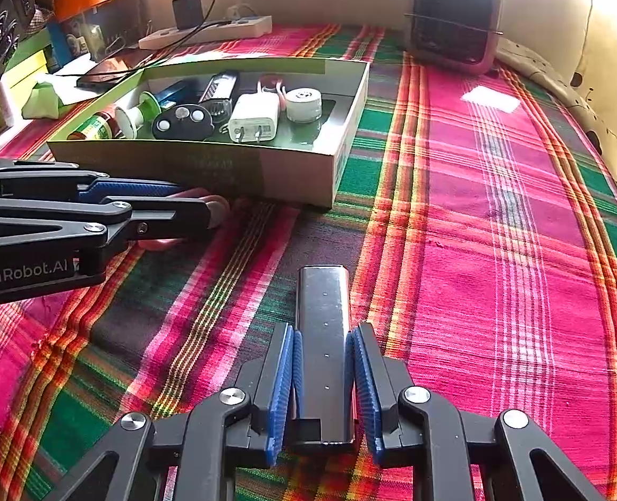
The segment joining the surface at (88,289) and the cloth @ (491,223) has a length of 23.1 cm.
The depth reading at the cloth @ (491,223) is 16.7 cm.
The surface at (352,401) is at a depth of 10.5 cm.
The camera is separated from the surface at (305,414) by 10.0 cm.
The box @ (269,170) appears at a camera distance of 16.8 cm.
